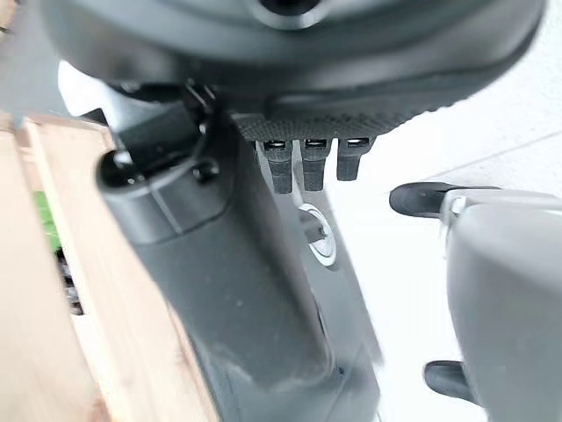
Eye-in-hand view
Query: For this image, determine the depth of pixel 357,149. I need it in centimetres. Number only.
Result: 12.3
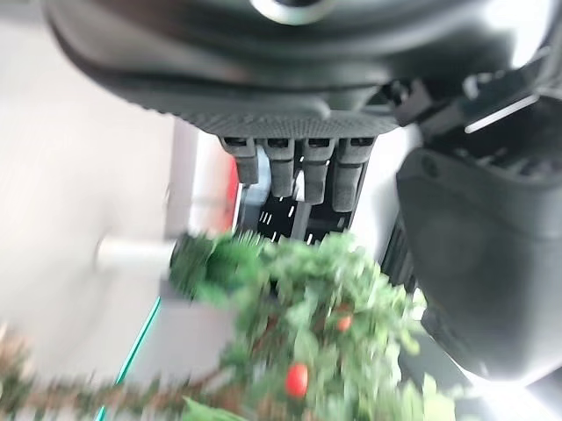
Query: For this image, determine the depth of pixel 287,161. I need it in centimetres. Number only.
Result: 14.5
